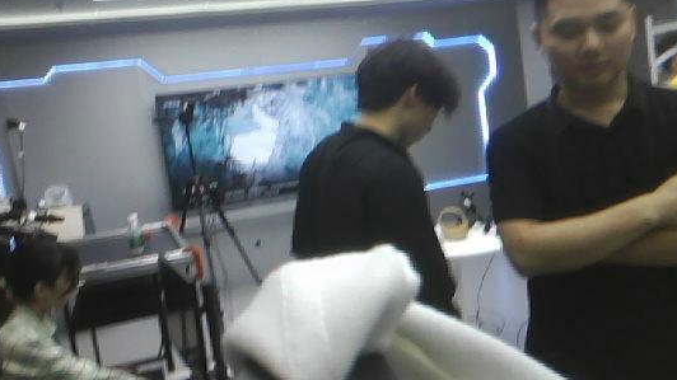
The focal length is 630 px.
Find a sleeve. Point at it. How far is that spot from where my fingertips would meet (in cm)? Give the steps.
Where the fingertips would meet: at (323, 351), depth ≈ 12.0 cm
Sleeve: at (517, 195), depth ≈ 94.6 cm
Ahead = object depth − fingertip depth = 94.6 − 12.0 = 82.6 cm
Right of the fingertips ≈ 30.1 cm
Down from the fingertips ≈ -1.8 cm
Distance = √(ahead² + right² + down²) = √(82.6² + 30.1² + (-1.8)²) = 87.9 cm
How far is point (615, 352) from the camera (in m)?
0.938
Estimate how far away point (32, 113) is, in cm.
340.3
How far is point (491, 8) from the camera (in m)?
4.027
